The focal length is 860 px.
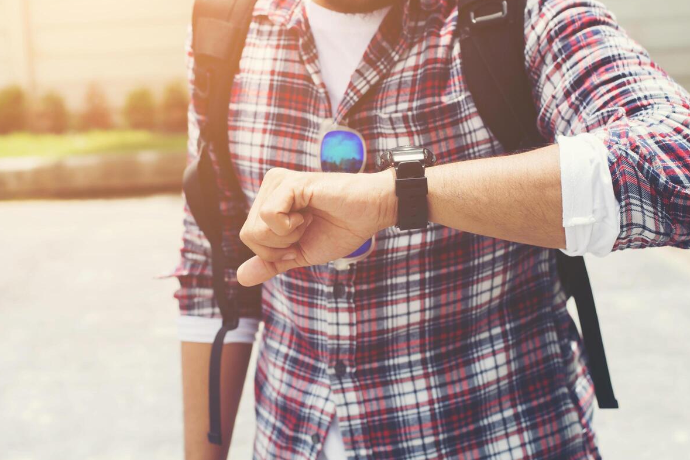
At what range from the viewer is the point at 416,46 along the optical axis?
1.42 m

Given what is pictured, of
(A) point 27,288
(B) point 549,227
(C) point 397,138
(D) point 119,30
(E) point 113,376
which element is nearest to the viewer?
(B) point 549,227

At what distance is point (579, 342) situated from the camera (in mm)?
1603

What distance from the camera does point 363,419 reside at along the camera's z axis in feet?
4.70

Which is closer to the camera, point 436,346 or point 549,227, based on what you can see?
point 549,227

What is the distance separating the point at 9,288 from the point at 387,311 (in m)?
4.54

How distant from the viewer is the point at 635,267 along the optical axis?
217 inches

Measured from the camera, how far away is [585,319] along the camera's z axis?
4.91 feet

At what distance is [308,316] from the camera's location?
1516mm

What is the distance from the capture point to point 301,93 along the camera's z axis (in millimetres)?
1493

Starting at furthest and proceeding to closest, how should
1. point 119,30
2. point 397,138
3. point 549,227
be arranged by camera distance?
point 119,30, point 397,138, point 549,227

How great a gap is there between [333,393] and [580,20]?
2.31 feet

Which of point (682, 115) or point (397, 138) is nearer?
point (682, 115)

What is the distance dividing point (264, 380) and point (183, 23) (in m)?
9.77

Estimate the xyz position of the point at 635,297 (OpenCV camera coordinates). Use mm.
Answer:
(1660, 382, 4994)

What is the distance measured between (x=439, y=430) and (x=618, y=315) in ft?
11.7

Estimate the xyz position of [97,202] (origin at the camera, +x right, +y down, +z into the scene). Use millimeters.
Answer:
(-2312, -259, 7961)

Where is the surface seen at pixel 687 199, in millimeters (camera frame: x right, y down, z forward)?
(397, -35, 1016)

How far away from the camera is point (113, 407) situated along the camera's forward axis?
396cm

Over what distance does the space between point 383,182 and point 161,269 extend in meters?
4.75

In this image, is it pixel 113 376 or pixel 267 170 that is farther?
pixel 113 376

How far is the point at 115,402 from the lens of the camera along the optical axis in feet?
13.2

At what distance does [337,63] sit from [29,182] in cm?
759
